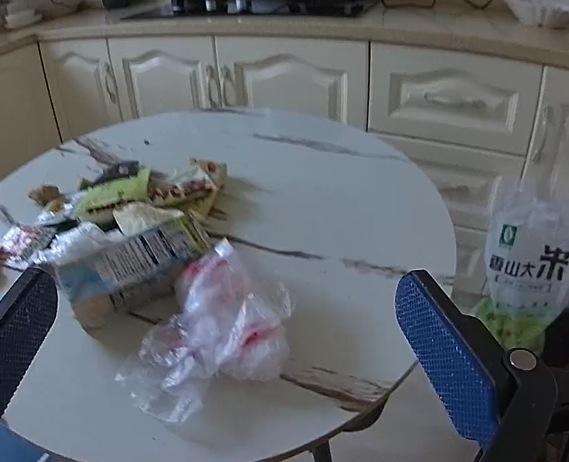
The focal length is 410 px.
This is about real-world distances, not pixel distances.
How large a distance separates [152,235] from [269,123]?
1.149 ft

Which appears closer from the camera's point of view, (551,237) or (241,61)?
(551,237)

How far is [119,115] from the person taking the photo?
1.25 metres

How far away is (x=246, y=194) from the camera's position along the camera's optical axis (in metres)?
0.45

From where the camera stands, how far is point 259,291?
307 millimetres

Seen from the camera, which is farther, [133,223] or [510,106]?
[510,106]

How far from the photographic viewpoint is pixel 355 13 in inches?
36.65

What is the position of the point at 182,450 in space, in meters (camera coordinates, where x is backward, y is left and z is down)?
(-0.227, 0.058, 0.143)

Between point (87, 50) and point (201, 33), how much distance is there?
1.575 ft

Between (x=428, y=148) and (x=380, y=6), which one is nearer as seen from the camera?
(x=428, y=148)

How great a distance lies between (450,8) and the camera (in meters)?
1.08

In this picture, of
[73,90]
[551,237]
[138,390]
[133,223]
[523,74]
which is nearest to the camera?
[138,390]

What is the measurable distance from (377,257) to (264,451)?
199 millimetres

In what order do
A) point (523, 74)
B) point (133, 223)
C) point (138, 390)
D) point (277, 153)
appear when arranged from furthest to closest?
1. point (523, 74)
2. point (277, 153)
3. point (133, 223)
4. point (138, 390)

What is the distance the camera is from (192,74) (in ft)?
3.45

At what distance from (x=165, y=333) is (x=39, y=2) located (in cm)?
210.9

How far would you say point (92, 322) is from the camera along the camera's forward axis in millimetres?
291

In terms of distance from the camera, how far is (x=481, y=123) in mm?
846

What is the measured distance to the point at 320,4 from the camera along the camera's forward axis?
3.351ft

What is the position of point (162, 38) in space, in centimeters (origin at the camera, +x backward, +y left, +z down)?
(-101.1, 33.6, -53.6)

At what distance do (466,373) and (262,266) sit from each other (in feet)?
0.94

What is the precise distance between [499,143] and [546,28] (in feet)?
1.52

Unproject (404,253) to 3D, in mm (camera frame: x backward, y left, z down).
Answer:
(-369, -112, 24)
